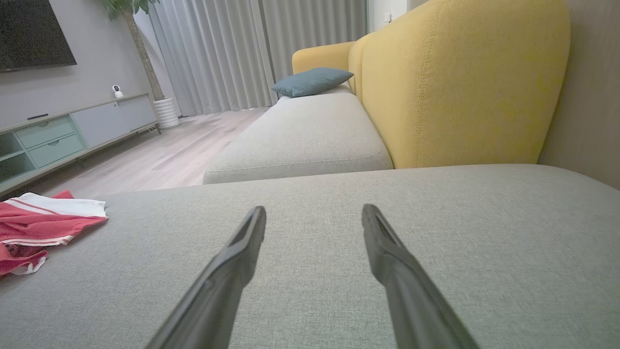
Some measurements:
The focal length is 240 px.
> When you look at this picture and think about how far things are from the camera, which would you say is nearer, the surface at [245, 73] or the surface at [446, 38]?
The surface at [446, 38], by the look of it.
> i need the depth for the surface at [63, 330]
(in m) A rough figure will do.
About 0.2 m.
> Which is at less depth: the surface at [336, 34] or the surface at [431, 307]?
I'd say the surface at [431, 307].
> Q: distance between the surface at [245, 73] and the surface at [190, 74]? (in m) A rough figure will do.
Somewhere around 0.9 m.
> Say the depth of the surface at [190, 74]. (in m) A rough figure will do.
3.6 m.
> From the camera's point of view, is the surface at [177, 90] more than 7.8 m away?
No.
